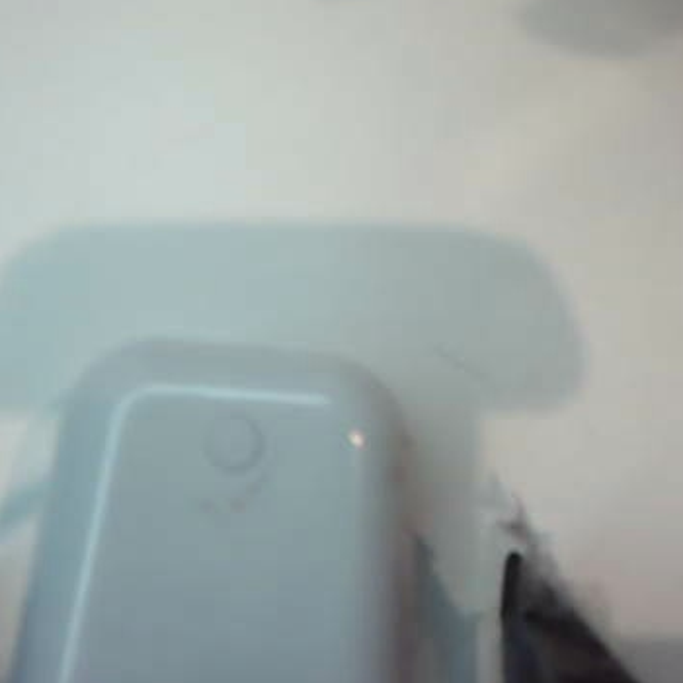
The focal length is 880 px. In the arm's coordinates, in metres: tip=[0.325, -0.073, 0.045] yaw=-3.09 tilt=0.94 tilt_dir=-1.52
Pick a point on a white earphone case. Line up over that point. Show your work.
White earphone case: at (217, 547)
Going straight down, the gripper lands at: (207, 589)
Error right in the picture ≈ 0.001 m
Error up in the picture ≈ 0.004 m
Picture right, in the arm's axes = (cos(yaw), sin(yaw)) = (cos(-3.09), sin(-3.09)) = (-0.999, -0.052)
Picture up, in the arm's axes = (-sin(yaw), cos(yaw)) = (0.052, -0.999)
Move = error right · picture right + error up · picture up = 0.001 · (-0.999, -0.052) + 0.004 · (0.052, -0.999) = (-0.001, -0.004) m
Target = tip + move = (0.325, -0.073) + (-0.001, -0.004) = (0.324, -0.077) m
Length of the move = √((-0.001)² + (-0.004)²) = 0.004 m
Lined up before moving (within 0.02 m)? 0.004 < 0.02, so yes
